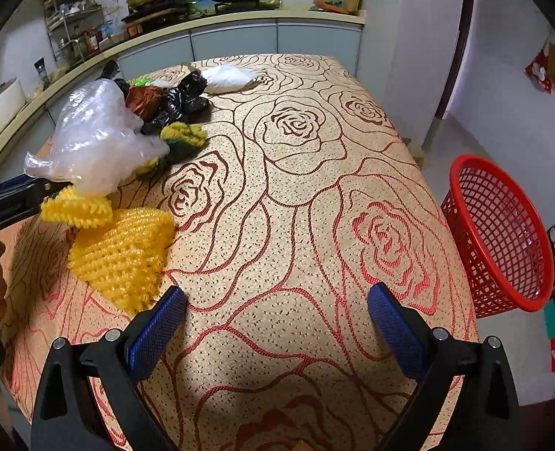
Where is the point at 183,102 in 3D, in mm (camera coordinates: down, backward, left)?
(-127, -196, 98)

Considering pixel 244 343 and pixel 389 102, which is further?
pixel 389 102

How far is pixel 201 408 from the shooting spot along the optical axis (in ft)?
0.26

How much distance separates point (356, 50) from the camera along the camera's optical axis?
29.65 inches

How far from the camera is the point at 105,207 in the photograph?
0.11 meters

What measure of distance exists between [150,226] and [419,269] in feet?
0.53

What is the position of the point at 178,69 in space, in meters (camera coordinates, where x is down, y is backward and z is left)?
(-0.333, -0.364, 0.212)

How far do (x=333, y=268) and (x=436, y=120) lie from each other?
233.9 centimetres

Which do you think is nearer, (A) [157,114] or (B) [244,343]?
(B) [244,343]

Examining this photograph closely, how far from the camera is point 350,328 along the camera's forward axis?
0.10 meters

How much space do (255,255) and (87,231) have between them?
0.348 feet

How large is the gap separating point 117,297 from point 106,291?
0.01 metres

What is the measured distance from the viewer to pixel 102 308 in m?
0.10

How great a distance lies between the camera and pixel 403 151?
0.18 metres

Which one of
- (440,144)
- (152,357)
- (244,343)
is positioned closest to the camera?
(152,357)

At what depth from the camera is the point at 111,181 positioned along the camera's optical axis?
108 mm

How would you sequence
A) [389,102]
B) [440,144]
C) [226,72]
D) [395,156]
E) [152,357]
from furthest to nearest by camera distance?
[440,144] → [389,102] → [226,72] → [395,156] → [152,357]

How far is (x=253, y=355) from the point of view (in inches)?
3.79

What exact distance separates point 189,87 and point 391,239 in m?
0.24

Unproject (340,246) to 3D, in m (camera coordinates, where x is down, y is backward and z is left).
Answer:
(0.012, -0.129, -0.037)

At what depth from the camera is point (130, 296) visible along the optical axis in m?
0.10

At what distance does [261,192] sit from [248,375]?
11.4 centimetres
